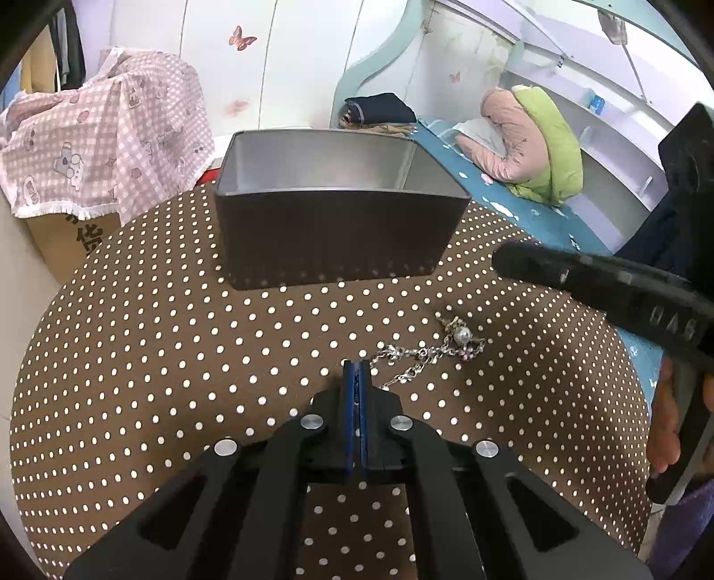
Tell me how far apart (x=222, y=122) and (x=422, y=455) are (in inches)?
57.12

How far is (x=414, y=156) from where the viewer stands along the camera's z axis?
0.657 feet

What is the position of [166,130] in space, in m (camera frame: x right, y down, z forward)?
(-0.544, -0.477, 0.528)

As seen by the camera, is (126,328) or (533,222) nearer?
(126,328)

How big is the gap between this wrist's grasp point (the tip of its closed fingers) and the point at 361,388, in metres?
0.03

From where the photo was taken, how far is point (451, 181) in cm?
16.3

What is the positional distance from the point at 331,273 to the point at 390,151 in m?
0.12

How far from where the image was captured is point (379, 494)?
10.4cm

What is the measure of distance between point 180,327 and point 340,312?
0.319 feet

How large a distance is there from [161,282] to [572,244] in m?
1.38

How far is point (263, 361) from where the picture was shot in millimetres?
135

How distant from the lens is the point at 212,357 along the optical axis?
129mm

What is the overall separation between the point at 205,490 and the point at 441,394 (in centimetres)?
12.6

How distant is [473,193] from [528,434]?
103.5 cm

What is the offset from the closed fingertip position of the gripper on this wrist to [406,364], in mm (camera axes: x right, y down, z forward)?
(27, 2, 19)

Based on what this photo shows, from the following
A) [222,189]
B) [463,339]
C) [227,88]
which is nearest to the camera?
[222,189]

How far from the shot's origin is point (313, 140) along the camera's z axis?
0.18m

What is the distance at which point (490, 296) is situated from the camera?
197mm

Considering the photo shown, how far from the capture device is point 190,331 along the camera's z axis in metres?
0.14

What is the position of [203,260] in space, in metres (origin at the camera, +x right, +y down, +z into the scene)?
(-0.108, -0.027, 0.168)

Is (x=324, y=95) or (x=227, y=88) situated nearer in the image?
(x=227, y=88)

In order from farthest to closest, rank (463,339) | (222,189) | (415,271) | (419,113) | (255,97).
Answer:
(419,113)
(255,97)
(415,271)
(463,339)
(222,189)

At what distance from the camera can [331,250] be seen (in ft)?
0.51

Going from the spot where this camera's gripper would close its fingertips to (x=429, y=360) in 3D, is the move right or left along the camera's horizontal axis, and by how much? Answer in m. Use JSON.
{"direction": "right", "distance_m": 0.041}

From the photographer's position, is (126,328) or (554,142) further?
(554,142)

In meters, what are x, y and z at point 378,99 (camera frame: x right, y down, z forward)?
(0.097, -0.976, 1.089)

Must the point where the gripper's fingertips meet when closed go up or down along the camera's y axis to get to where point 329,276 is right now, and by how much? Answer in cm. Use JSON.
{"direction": "up", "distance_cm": 4.9}
